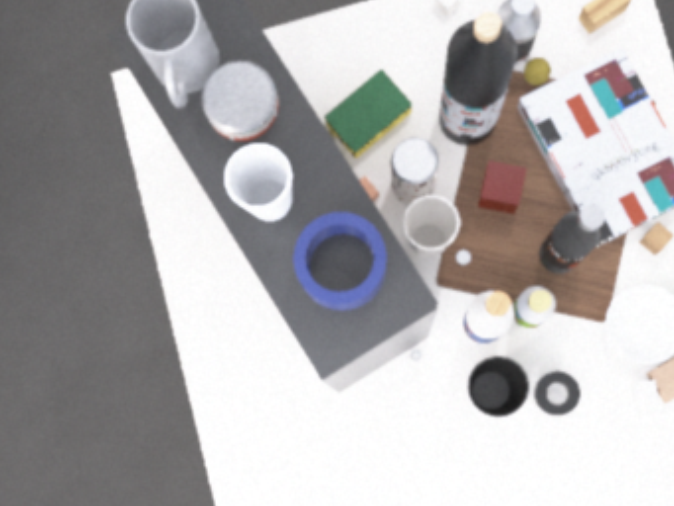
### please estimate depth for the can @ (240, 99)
Roughly 106.0 cm

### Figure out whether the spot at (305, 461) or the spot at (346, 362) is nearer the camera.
The spot at (346, 362)

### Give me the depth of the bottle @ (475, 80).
Roughly 115.9 cm

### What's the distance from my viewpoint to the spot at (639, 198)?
Roughly 132.4 cm

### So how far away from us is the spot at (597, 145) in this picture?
Roughly 134.4 cm

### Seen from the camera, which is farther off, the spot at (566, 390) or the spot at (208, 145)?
The spot at (566, 390)

